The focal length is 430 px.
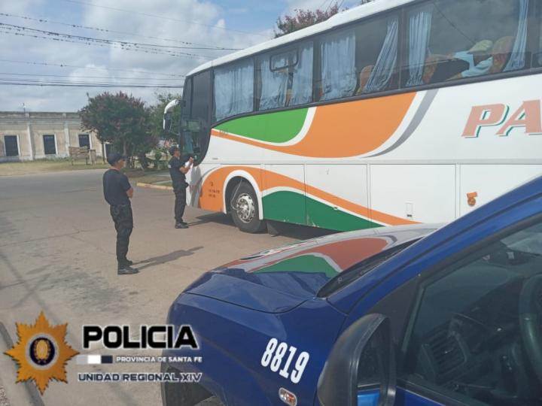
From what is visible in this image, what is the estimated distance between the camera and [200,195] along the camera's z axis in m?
10.1

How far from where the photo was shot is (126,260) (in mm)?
6500

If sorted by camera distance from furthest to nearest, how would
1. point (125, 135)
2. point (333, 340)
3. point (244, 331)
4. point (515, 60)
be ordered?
point (125, 135), point (515, 60), point (244, 331), point (333, 340)

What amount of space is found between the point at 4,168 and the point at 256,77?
3937 cm

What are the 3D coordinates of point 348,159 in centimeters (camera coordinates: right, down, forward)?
(121, -69, 665)

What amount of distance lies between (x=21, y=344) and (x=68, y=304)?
1.09 metres

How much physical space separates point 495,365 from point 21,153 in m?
55.6

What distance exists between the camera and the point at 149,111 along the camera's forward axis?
28.5 m

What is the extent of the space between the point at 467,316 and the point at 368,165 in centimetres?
505

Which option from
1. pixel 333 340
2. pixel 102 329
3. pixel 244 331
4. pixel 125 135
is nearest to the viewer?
pixel 333 340

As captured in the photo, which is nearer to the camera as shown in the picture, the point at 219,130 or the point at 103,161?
the point at 219,130

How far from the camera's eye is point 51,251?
8.02 metres

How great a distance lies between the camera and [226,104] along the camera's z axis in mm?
9055

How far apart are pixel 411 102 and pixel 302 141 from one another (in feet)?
6.87

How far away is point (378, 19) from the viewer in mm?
6109

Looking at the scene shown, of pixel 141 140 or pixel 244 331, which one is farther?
pixel 141 140

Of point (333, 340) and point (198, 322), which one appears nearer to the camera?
point (333, 340)

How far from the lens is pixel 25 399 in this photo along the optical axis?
336cm

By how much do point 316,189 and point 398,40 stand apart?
2610mm

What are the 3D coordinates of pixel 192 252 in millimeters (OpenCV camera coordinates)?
(-1400, 891, 7574)

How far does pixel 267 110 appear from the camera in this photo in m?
7.94

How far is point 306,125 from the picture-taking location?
7223 mm

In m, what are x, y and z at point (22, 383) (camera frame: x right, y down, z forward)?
(-2.10, 1.52, 3.60)
